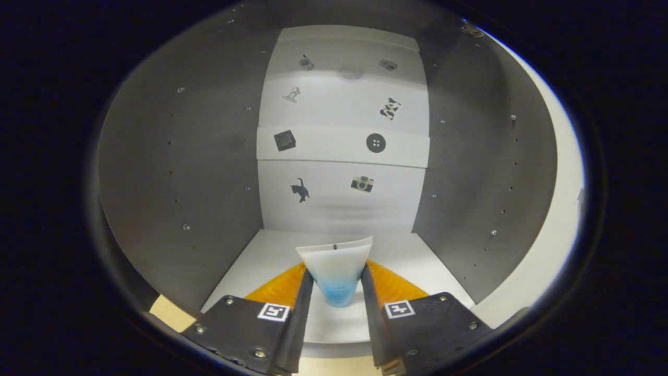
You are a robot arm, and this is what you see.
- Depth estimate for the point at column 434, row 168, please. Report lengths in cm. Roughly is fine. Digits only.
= 28
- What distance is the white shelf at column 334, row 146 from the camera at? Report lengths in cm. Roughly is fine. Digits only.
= 30
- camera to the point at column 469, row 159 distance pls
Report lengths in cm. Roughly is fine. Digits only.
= 19
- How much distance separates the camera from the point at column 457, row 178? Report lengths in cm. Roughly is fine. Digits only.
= 21
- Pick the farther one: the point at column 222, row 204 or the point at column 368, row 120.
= point at column 368, row 120
